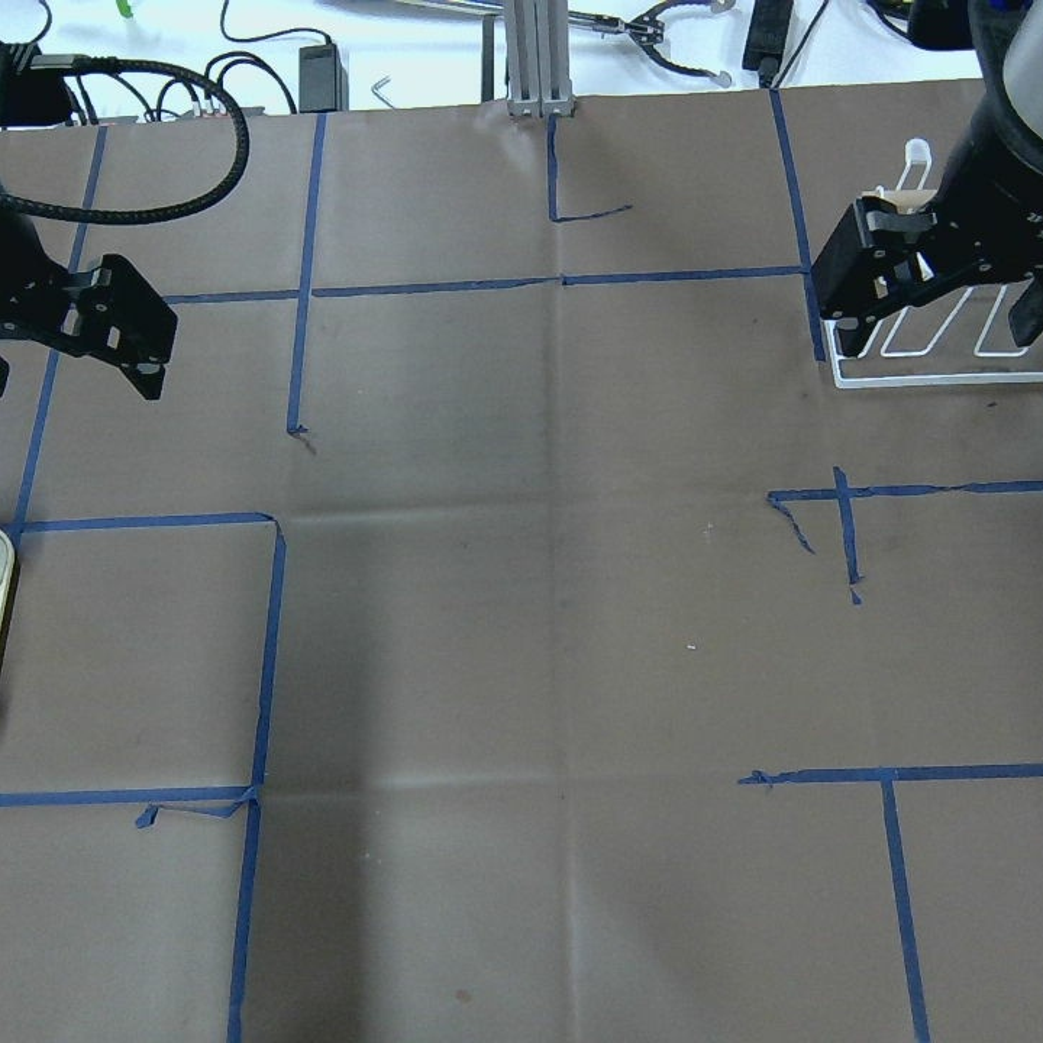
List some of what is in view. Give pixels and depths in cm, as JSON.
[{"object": "aluminium frame post", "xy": [536, 32], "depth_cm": 97.5}, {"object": "black power adapter", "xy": [325, 83], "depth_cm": 119.4}]
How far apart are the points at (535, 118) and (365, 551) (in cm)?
50.5
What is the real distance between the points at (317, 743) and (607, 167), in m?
0.638
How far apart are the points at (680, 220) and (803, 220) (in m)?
0.120
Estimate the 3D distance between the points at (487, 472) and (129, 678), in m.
0.347
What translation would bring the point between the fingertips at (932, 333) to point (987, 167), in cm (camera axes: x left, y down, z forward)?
3.5, -3.8, -14.5
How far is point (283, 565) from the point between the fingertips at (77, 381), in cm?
32.6
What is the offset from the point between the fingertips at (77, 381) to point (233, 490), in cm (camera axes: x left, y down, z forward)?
1.1, 5.2, 33.4
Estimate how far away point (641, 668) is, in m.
0.823
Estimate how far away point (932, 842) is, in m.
0.751
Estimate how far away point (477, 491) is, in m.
0.898
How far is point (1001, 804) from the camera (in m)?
0.765
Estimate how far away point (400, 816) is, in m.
0.779
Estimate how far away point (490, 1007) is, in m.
0.724
